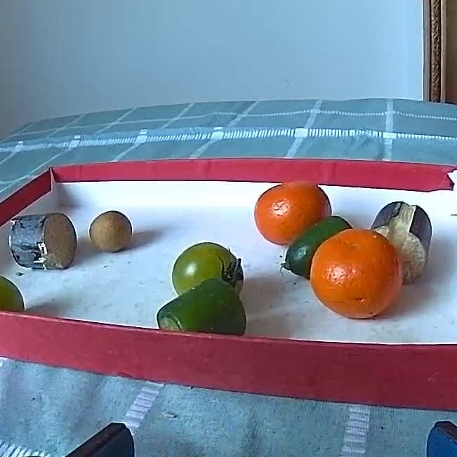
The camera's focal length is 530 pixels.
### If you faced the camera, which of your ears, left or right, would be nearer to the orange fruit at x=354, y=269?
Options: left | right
left

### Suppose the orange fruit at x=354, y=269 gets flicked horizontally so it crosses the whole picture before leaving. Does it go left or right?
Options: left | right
left

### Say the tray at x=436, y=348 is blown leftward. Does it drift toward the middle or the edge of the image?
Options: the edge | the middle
the middle

